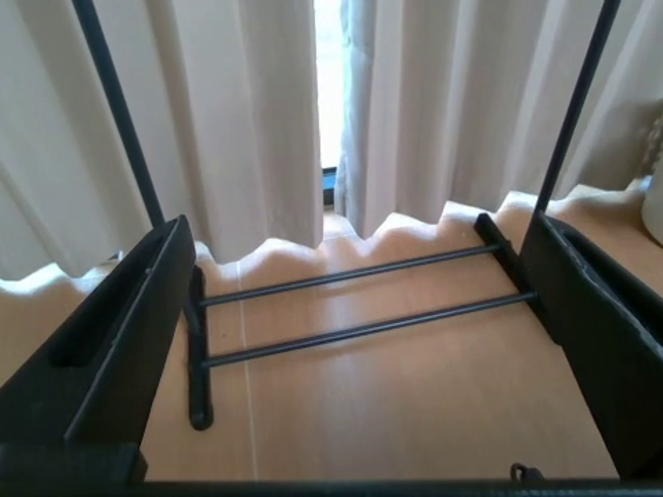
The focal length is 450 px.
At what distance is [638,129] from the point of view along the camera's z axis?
3.735 feet

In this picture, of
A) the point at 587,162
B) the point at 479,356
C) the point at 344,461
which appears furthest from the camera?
the point at 587,162

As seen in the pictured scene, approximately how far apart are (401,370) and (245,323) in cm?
35.4

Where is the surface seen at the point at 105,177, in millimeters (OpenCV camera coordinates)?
(-482, -153, 963)

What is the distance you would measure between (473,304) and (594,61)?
20.46 inches

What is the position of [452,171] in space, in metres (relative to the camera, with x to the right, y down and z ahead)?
(0.304, -0.193, 1.140)

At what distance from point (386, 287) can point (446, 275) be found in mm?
153

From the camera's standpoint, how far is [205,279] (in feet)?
3.629

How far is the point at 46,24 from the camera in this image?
0.750 metres

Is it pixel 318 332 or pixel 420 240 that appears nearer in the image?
pixel 318 332

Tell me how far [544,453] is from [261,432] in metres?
0.493

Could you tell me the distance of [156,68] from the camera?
32.07 inches

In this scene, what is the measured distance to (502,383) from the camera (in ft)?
2.864

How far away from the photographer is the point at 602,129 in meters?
1.146

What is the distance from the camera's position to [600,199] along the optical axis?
1.288 metres

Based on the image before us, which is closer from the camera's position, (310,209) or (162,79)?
(162,79)

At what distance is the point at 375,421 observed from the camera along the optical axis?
0.825 meters

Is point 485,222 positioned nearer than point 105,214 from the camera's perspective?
No

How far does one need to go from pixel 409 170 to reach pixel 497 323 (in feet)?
1.339

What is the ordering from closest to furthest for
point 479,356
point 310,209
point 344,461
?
1. point 344,461
2. point 479,356
3. point 310,209

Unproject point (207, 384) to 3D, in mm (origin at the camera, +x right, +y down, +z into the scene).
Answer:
(-242, 267, 885)

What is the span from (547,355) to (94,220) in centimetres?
102.7

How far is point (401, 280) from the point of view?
108.5 cm
